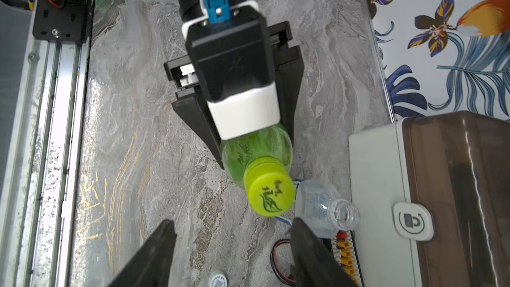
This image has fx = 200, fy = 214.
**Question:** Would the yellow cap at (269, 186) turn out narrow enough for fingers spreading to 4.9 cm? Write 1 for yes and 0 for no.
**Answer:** 1

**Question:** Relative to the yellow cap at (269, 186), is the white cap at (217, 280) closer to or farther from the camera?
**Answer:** farther

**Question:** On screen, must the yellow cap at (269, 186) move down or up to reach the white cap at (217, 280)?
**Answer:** down

